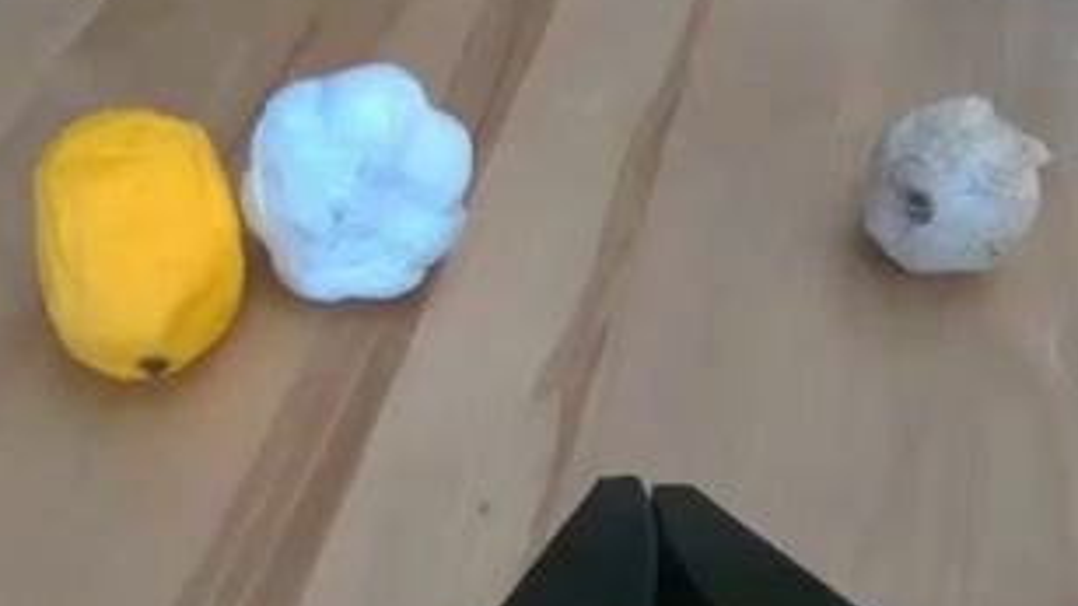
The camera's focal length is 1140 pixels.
Q1. Provide the 3D position vector of the yellow lemon in the camera's frame, axes x right, y down, z forward, in centimetres.
A1. (-9.3, -2.2, 25.5)

Q2. Roughly where is the garlic bulb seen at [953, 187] relative to the camera, in centimetres? Use x right, y down, z forward for the axes and give x, y, z.
A2. (9.7, -3.5, 27.6)

